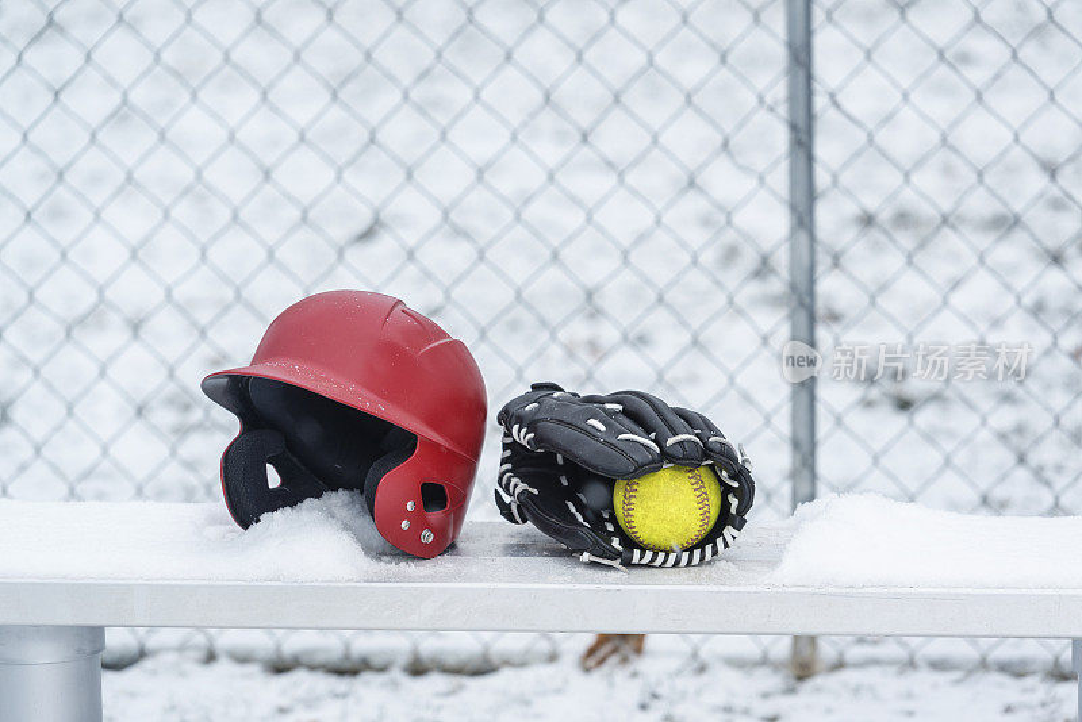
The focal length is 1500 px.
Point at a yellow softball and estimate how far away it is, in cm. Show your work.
Position in the image: (668, 507)
Edge pixels: (617, 517), (720, 496)
Size in pixels = √((720 - 617)² + (517 - 496)²) = 105 px
True size ≈ 9.4 cm
Depth = focal length · true size / size in pixels = 1500 · 9.4 / 105 = 134.3 cm
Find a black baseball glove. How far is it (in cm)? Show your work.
Position in the image: (602, 453)
Edge pixels: (502, 453), (754, 491)
Size in pixels = √((754 - 502)² + (491 - 453)²) = 255 px
True size ≈ 23.1 cm
Depth = focal length · true size / size in pixels = 1500 · 23.1 / 255 = 135.9 cm
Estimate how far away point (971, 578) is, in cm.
127.1
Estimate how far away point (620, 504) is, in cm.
135.7
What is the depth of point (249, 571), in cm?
129.8
